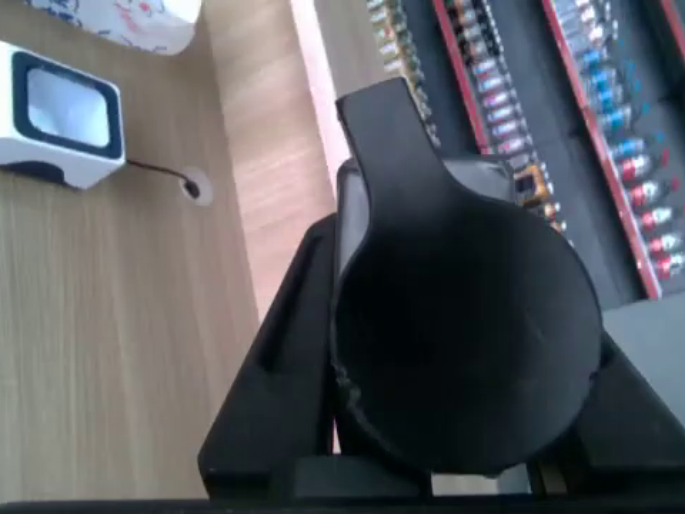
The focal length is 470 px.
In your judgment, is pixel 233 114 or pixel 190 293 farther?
pixel 233 114

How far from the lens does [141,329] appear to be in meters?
0.506

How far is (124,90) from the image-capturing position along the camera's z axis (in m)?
0.595

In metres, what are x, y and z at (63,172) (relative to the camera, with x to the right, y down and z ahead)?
(-0.257, -0.079, 0.446)

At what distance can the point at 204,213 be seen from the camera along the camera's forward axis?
65.0 cm

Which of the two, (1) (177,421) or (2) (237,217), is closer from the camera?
(1) (177,421)

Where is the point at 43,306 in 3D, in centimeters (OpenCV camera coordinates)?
(-26.4, 4.4, 42.8)

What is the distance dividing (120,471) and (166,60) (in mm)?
532

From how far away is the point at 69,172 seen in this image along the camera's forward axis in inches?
17.61

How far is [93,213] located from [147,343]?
0.483 ft

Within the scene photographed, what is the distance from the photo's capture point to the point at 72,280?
17.98 inches

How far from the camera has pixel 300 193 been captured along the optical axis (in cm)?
65.7

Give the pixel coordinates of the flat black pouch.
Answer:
[460,314]

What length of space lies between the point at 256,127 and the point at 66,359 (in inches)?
16.48

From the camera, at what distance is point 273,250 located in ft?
2.174

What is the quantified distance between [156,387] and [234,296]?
177 mm

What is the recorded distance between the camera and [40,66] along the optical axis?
1.398 feet

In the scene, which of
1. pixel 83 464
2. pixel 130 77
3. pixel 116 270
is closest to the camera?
pixel 83 464
